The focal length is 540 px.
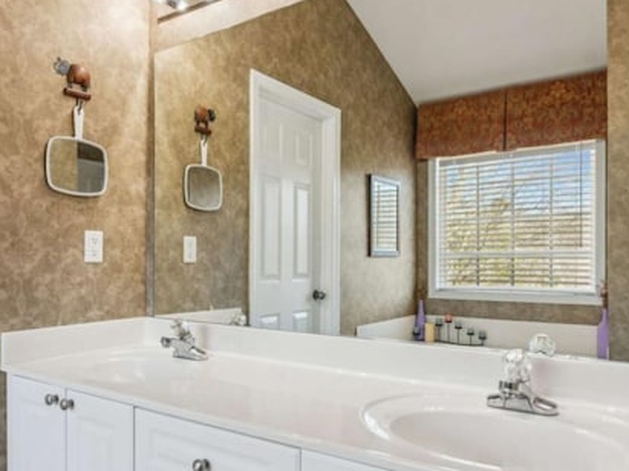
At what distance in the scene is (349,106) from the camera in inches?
63.9

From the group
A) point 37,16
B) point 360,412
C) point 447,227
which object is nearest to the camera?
point 360,412

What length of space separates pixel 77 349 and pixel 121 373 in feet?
0.97

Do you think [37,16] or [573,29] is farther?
[37,16]

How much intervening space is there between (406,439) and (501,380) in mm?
317

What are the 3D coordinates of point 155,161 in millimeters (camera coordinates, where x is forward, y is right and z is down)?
(2048, -601, -280)

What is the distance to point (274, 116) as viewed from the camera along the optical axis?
177 cm

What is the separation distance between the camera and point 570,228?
1258 millimetres

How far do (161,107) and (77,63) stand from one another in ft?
1.06

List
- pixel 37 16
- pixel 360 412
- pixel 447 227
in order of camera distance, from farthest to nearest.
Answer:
1. pixel 37 16
2. pixel 447 227
3. pixel 360 412

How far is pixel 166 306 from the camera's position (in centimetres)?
203

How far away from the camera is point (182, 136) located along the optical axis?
2.01 meters

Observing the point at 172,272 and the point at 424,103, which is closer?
the point at 424,103

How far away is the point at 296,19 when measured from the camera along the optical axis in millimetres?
1731

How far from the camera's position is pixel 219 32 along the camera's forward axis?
1921 millimetres

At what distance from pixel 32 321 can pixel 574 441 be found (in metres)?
1.56

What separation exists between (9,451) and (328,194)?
1252mm

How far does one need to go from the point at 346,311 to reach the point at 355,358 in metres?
0.14

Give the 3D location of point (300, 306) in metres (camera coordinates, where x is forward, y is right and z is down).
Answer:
(1.68, -0.04, 0.22)

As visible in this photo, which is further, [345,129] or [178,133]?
[178,133]

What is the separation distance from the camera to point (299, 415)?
114 cm

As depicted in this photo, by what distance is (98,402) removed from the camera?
4.50 feet

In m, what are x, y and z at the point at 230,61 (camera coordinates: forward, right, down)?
(1.88, -0.29, -0.60)
